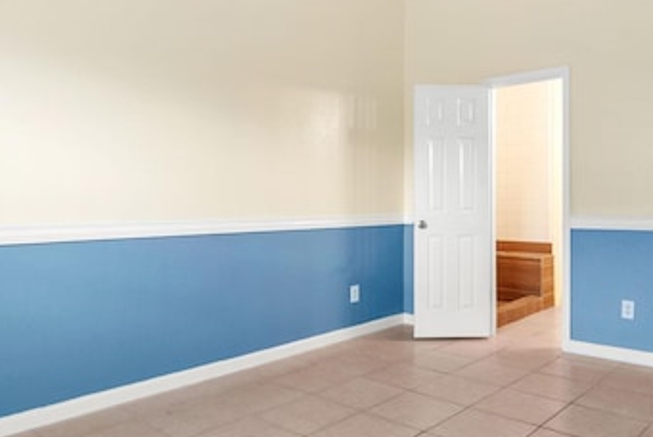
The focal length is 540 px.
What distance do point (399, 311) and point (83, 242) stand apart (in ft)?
8.67

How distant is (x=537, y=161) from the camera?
5584 mm

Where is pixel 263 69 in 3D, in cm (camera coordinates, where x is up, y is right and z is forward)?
(99, -40, 360)

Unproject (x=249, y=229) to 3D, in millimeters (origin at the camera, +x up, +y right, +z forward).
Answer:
(-62, -474, 3568)

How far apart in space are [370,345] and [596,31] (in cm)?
275

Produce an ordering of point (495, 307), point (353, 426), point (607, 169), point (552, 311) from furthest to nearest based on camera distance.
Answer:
point (552, 311) → point (495, 307) → point (607, 169) → point (353, 426)

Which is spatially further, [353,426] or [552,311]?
[552,311]

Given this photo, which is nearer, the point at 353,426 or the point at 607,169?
the point at 353,426

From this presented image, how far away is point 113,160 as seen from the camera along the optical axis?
2.99 meters

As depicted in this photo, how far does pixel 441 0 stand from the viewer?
14.4 feet

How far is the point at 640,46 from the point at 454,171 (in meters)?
1.55

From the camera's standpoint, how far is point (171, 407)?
2.99 m

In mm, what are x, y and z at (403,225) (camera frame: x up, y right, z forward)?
(-52, 689, 4635)

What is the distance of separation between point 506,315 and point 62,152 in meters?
3.56

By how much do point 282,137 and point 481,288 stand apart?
1941mm

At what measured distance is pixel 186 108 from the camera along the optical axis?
10.6 ft

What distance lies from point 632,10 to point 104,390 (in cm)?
391

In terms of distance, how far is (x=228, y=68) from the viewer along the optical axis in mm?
3426

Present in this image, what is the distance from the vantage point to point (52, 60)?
2763 mm

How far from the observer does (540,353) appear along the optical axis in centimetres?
369

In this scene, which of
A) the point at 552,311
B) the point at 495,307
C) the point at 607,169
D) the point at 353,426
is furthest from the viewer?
the point at 552,311

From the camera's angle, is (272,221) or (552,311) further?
(552,311)

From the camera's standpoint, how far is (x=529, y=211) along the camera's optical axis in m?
5.61
